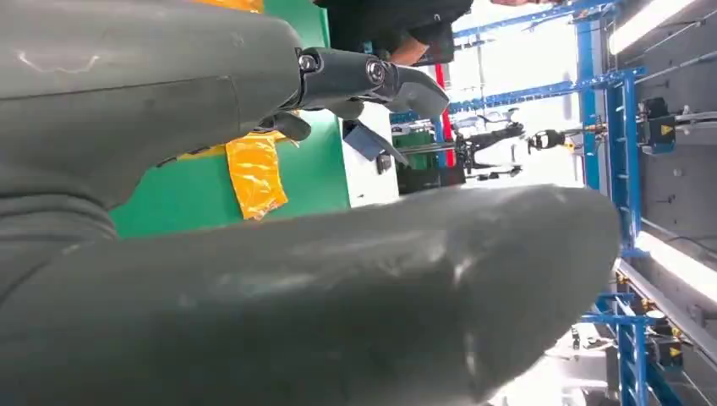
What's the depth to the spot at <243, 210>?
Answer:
about 520 mm
